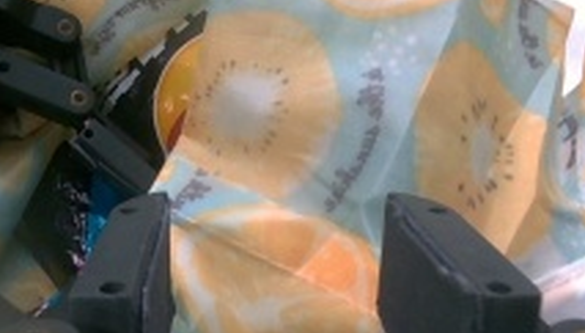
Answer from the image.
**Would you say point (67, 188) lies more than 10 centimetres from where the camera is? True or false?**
true

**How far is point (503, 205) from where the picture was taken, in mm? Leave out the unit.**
154

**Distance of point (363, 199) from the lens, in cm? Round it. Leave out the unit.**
14

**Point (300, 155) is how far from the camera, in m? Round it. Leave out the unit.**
0.15

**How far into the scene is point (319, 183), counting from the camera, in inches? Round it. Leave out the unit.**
6

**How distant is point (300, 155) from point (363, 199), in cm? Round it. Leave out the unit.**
2

